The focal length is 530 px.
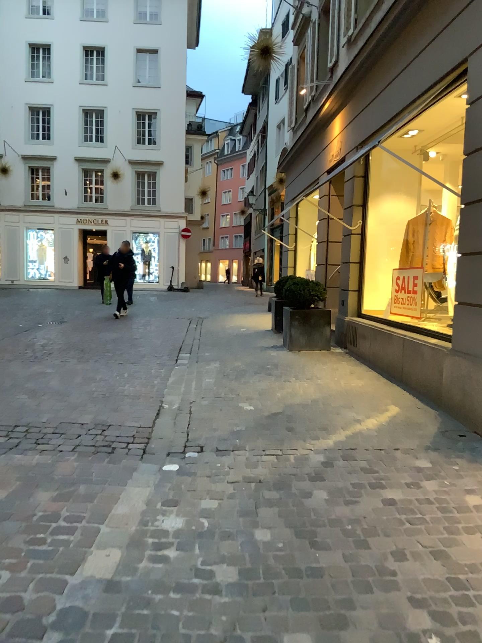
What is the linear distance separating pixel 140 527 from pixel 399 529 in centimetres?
121

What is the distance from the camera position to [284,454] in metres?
3.49

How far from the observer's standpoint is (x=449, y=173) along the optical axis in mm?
4414

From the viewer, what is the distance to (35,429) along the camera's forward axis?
3770 millimetres

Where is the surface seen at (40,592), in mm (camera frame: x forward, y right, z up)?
(1974, -737, -1027)

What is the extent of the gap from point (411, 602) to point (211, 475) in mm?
1429

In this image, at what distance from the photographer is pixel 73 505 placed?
2662 millimetres

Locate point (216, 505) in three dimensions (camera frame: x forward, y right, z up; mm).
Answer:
(2762, -124, -983)

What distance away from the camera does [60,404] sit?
440 centimetres

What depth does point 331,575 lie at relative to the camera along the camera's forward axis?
7.03 ft

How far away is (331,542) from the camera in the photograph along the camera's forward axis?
7.84ft

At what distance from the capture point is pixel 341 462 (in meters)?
3.36

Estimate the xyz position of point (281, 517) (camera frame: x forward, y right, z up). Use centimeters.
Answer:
(263, 20, -100)

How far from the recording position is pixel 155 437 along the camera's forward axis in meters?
3.75

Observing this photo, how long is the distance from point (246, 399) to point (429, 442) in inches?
65.0

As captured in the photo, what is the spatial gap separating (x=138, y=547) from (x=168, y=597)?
1.25 feet
